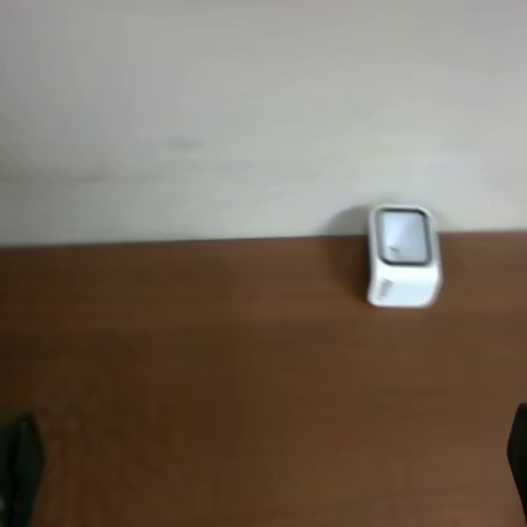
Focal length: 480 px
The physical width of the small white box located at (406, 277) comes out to 0.10m.
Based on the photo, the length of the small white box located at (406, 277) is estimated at 0.14m.
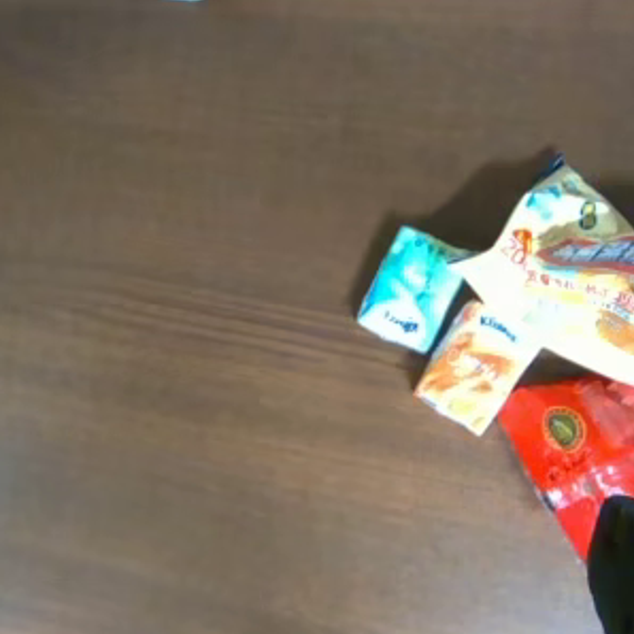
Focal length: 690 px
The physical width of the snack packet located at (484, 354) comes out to 0.05m.
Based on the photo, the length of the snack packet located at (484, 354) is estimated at 0.07m.
